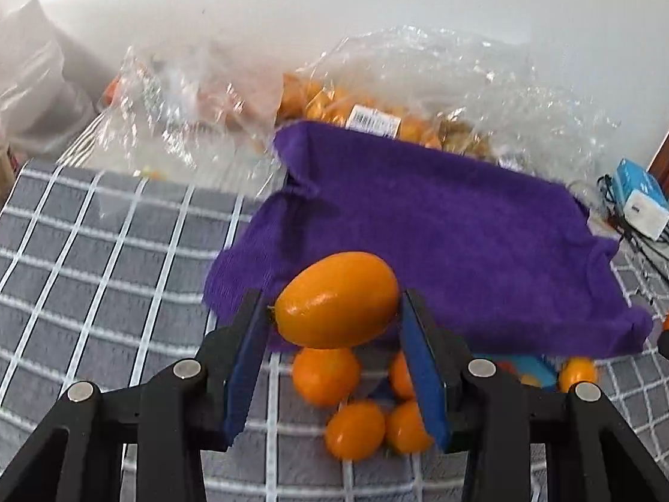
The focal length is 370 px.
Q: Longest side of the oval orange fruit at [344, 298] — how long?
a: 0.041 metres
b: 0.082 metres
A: a
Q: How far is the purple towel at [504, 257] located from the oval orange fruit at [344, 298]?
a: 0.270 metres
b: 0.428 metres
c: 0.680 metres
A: a
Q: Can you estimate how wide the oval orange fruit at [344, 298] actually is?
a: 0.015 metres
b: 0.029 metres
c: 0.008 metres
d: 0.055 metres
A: b
